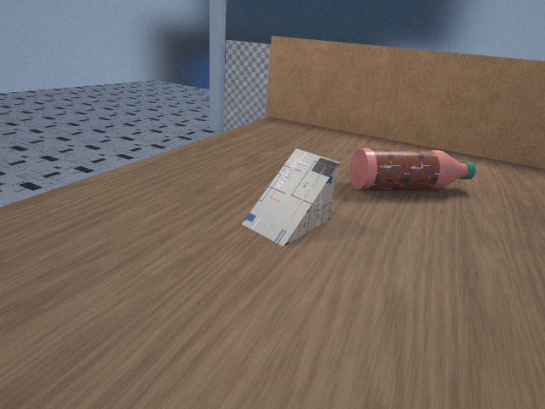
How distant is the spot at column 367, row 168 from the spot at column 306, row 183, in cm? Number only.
14.6
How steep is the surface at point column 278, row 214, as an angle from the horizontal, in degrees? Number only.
39
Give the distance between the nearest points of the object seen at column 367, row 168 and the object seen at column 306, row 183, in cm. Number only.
10.8
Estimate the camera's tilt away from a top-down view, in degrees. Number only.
64
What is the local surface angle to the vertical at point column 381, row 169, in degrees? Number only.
18
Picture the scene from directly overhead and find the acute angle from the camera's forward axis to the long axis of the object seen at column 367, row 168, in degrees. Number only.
77
